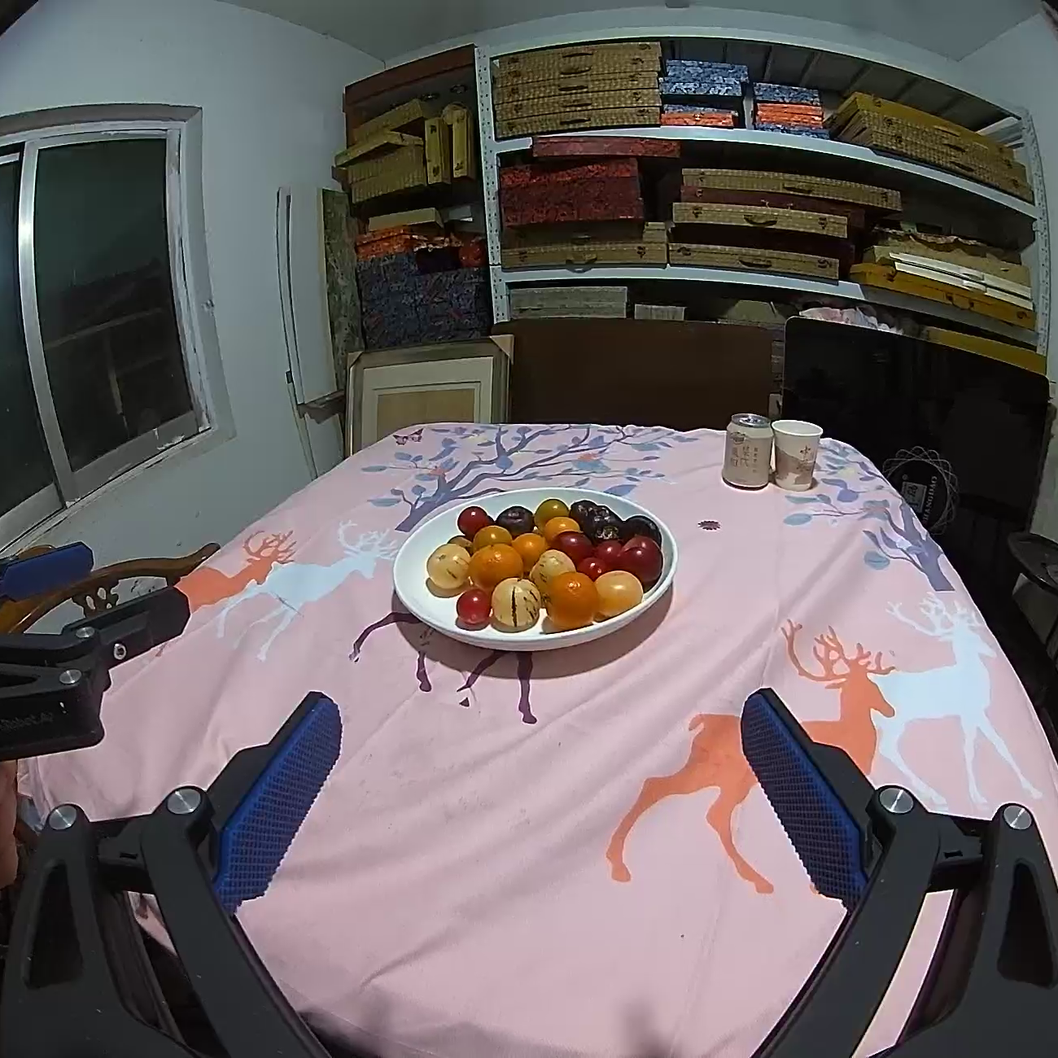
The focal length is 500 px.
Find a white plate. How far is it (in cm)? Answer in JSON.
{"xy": [406, 570], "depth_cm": 45.5}
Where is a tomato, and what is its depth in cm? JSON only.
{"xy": [474, 519], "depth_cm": 50.7}
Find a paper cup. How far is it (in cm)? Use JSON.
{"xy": [794, 439], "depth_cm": 58.4}
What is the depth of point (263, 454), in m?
1.489
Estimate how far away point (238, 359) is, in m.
1.309
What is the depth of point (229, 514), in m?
1.396
